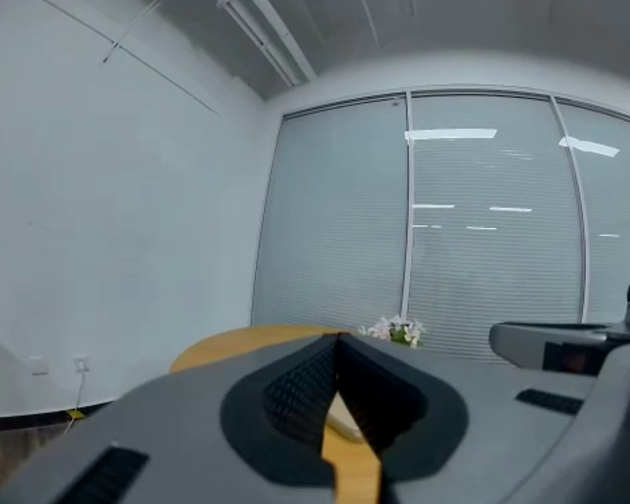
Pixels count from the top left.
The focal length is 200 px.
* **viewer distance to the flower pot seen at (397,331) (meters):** 0.654
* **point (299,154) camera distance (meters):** 1.429
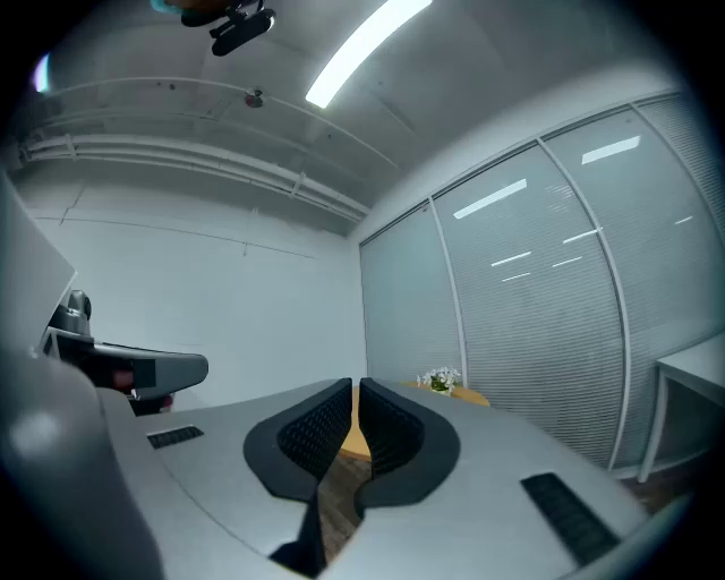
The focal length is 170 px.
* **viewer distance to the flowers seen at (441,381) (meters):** 0.800
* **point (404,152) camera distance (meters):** 1.769
